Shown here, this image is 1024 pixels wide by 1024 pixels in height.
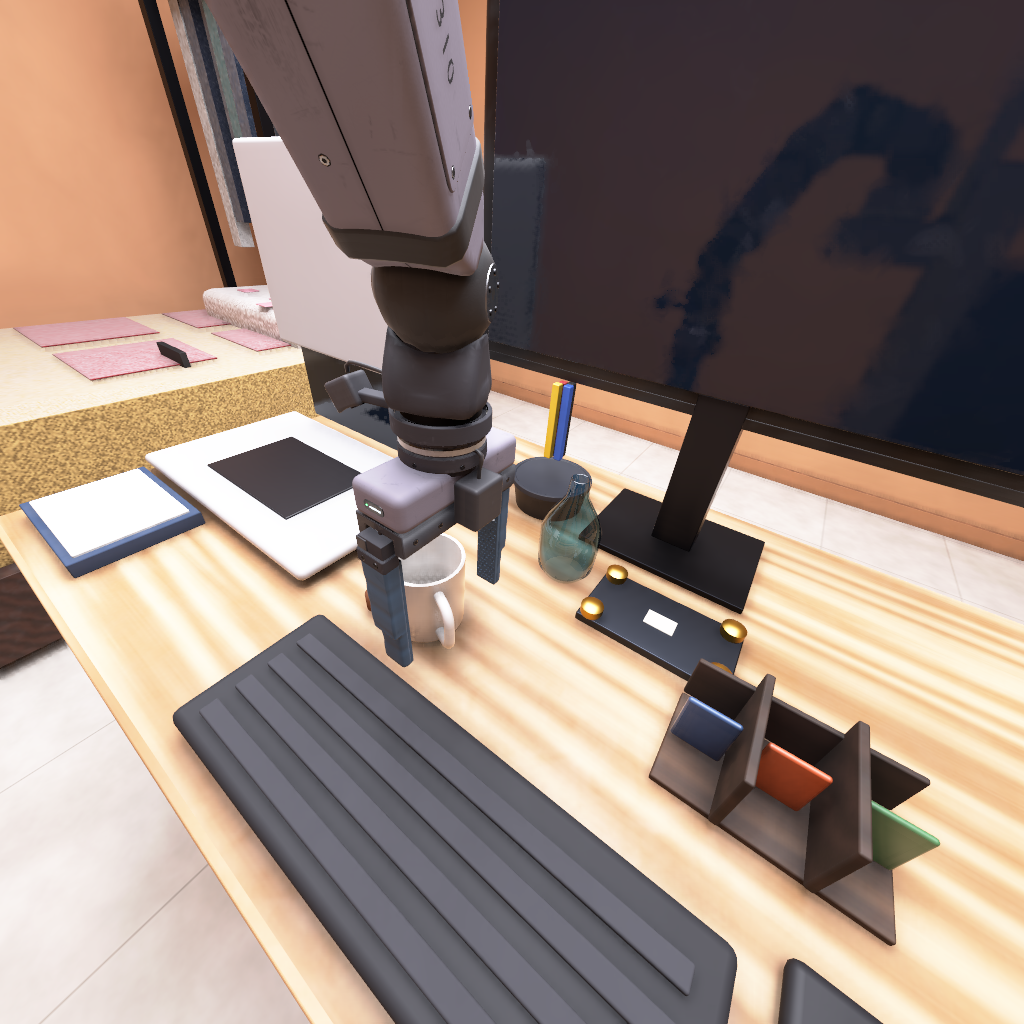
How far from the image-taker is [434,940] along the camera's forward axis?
0.258 meters

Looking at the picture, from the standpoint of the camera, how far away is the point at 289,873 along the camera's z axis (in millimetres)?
281

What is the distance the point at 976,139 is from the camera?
1.025 feet

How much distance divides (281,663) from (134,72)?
9.593 feet

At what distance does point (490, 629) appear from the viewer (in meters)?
0.491

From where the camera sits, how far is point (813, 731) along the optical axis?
1.190ft

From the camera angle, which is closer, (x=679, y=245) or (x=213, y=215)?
(x=679, y=245)

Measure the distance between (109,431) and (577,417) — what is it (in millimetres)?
2453

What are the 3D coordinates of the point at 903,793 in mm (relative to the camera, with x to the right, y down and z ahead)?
(323, 232, 339)

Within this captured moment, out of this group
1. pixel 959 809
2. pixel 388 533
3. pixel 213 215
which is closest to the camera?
pixel 388 533

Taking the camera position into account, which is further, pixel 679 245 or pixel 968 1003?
pixel 679 245

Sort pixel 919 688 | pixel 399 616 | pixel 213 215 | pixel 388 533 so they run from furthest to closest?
pixel 213 215 > pixel 919 688 > pixel 399 616 > pixel 388 533

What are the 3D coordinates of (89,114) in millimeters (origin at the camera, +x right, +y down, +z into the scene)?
(-1819, -1712, 1770)

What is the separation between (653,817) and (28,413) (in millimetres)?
1610

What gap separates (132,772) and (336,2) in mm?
1446

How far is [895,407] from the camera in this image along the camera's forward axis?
407 millimetres

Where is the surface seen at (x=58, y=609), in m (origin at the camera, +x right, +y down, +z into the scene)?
(-0.521, 0.112, 0.472)

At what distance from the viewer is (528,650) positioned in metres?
0.471

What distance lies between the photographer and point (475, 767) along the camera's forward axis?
1.115 ft

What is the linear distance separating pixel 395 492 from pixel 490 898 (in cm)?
27.8

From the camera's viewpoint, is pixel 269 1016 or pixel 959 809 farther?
pixel 269 1016

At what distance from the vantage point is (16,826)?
0.888 metres

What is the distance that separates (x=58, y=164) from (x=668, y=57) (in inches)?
106.44
